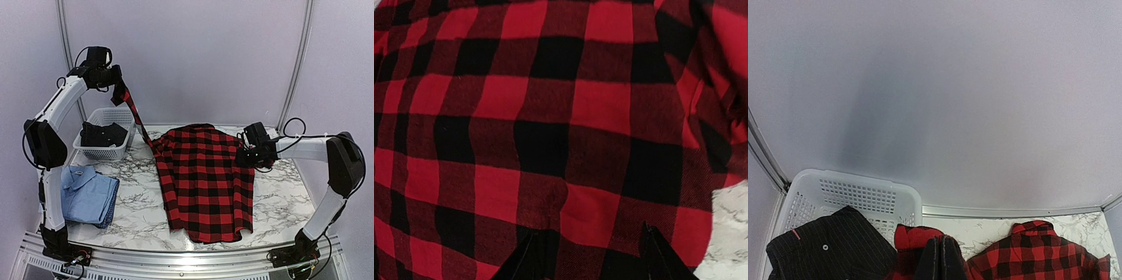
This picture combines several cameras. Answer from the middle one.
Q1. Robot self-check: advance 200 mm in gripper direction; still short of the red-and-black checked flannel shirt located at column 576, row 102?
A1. no

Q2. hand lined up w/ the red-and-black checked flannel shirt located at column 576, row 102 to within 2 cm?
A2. no

